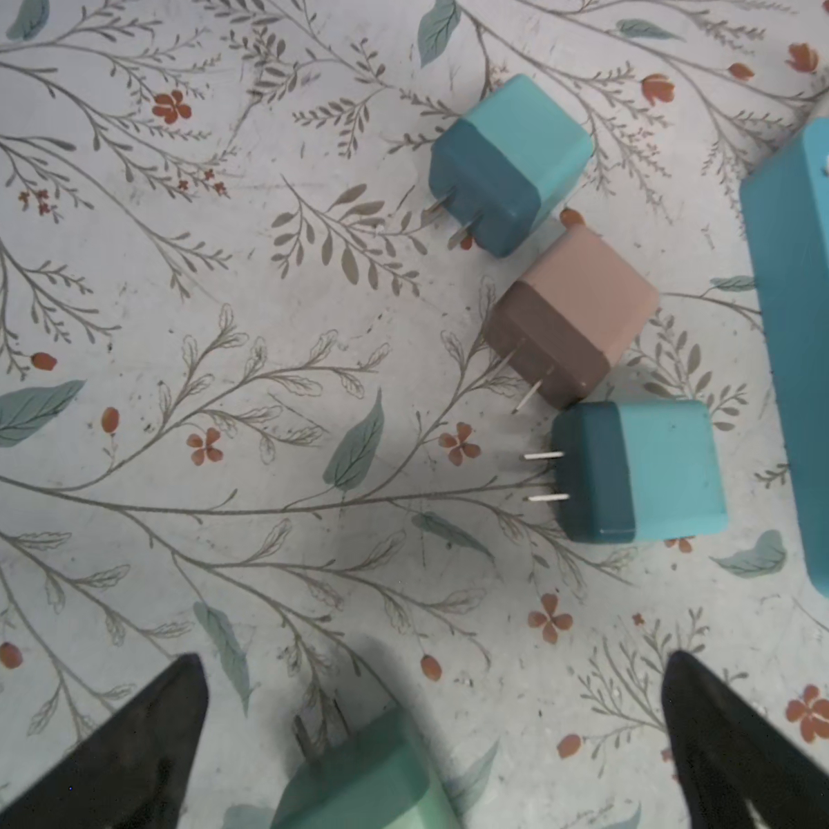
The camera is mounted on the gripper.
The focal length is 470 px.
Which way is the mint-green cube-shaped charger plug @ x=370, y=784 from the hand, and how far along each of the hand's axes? 0.015 metres to the left, 0.045 metres down and 0.006 metres forward
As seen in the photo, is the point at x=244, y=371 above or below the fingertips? above
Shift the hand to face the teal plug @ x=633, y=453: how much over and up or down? 0.062 metres to the right and 0.014 metres up
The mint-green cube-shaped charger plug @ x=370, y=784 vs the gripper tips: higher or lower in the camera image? lower
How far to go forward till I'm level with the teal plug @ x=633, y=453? 0.060 metres
